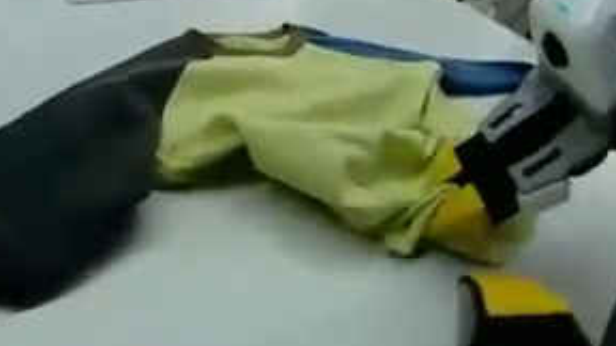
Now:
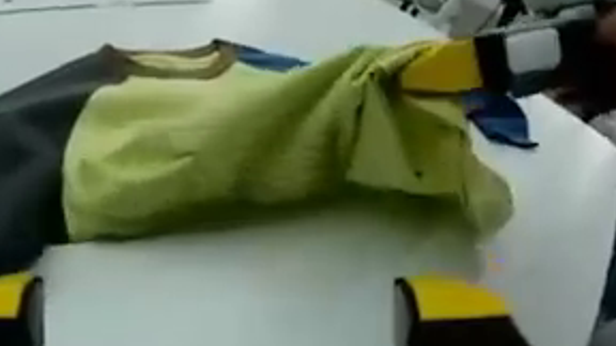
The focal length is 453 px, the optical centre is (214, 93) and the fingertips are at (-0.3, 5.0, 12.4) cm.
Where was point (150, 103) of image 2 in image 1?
[235, 77]
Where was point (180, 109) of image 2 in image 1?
[261, 83]
